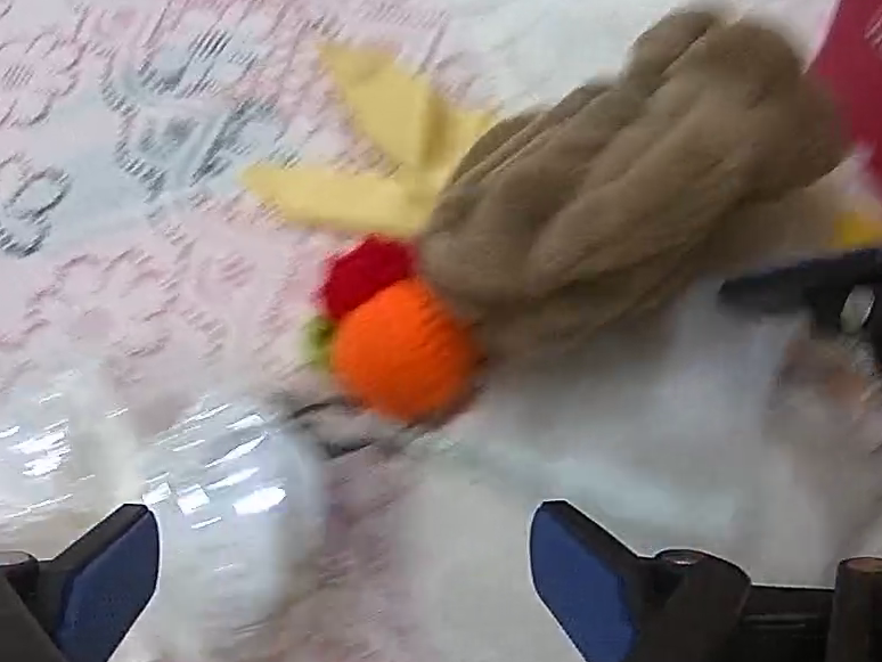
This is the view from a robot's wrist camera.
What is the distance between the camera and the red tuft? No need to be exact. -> About 9 in from the camera.
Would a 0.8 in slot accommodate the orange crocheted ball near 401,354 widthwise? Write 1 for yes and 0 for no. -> 0
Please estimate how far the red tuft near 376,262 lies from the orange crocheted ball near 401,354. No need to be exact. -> Approximately 1 in.
